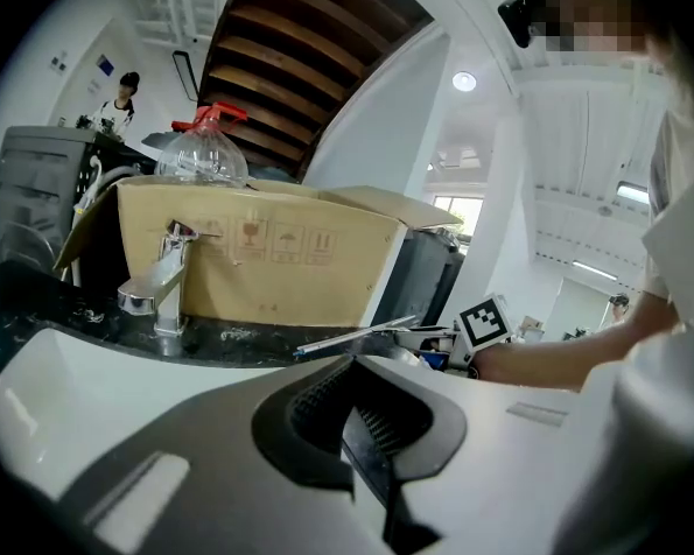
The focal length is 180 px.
<question>Need the closer of the surface at 307,152 and the surface at 193,259 to the camera.
a: the surface at 307,152 b: the surface at 193,259</question>
<answer>b</answer>
<question>Need the closer of the surface at 231,304 and the surface at 341,124 to the camera.
a: the surface at 231,304 b: the surface at 341,124</question>
<answer>a</answer>
<question>Need the closer of the surface at 356,138 and the surface at 331,281 to the camera.
a: the surface at 356,138 b: the surface at 331,281</question>
<answer>b</answer>
<question>How far into the scene is the surface at 305,153, counting from the camera?
a: 2766 mm b: 1595 mm</question>
<answer>b</answer>
<question>Based on this photo, what's the distance between the surface at 331,281 and the surface at 341,124?
a: 849 mm b: 1866 mm c: 1259 mm</question>
<answer>b</answer>
<question>The surface at 356,138 is how far from the surface at 231,304?
a: 1365 mm b: 2893 mm c: 4213 mm d: 1987 mm</question>
<answer>a</answer>
